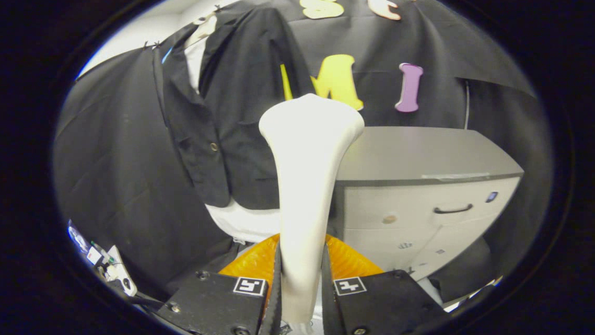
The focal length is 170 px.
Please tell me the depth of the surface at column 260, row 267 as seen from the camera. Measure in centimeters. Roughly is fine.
8cm
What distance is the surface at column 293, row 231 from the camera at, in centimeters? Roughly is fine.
11cm
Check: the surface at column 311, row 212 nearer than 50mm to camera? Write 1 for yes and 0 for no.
0
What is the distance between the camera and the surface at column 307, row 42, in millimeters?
345mm
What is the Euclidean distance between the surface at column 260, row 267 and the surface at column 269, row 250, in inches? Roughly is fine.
1in
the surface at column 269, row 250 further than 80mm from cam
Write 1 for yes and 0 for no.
1
